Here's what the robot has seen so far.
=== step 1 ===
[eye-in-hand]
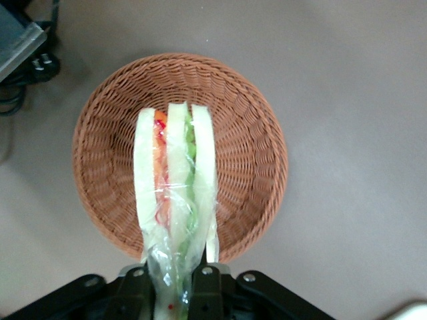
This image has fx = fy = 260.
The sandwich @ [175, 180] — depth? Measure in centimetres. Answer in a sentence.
I'd say 13.0 cm.
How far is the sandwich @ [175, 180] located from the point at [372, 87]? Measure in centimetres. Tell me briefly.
About 34.3 cm apart.
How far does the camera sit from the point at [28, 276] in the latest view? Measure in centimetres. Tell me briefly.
46.3 cm, roughly.
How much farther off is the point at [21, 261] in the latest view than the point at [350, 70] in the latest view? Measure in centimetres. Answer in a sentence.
The point at [21, 261] in the latest view is 10.8 cm farther back.
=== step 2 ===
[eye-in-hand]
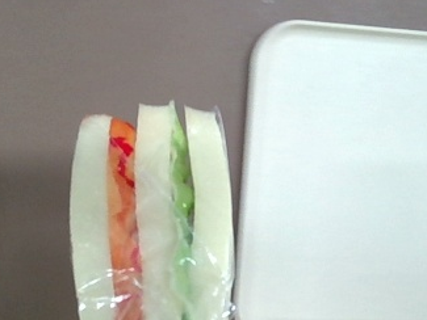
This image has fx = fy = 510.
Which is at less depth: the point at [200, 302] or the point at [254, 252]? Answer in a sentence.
The nearer one is the point at [200, 302].
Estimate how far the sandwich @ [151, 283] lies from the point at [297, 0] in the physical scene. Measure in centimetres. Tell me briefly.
Straight line: 33.2 cm.
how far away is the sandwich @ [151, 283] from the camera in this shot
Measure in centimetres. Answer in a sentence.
It's 13.0 cm away.
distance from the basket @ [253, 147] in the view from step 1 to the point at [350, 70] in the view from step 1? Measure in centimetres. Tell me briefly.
About 16.7 cm.
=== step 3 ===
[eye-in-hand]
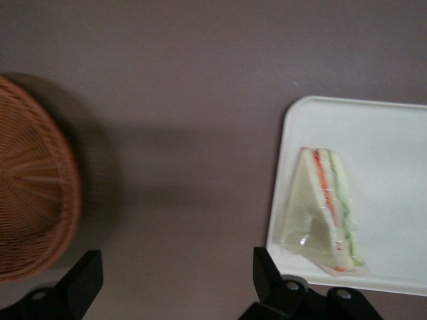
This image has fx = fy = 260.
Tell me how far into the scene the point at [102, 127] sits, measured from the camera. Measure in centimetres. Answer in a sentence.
It's about 35.5 cm away.
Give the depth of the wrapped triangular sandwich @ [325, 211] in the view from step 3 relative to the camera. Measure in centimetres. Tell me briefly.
About 32.3 cm.
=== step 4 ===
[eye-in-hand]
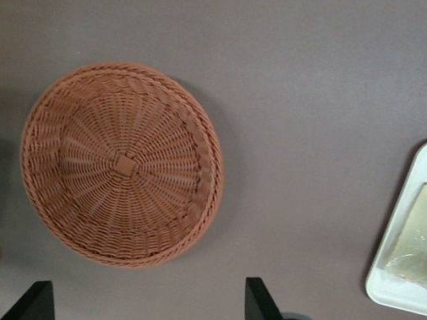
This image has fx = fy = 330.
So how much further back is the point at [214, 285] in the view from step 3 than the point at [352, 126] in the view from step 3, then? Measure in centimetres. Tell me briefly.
Just about 7.0 cm.
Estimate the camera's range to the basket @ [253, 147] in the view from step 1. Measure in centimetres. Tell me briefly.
37.1 cm, roughly.
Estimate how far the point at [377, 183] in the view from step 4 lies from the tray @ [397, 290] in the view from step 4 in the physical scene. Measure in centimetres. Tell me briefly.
Just about 17.5 cm.
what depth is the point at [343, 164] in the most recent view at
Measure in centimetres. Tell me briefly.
Roughly 48.3 cm from the viewpoint.
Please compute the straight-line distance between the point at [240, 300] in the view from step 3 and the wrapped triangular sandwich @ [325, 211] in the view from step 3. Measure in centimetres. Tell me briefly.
20.2 cm or so.
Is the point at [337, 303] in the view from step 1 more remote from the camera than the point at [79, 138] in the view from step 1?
Yes
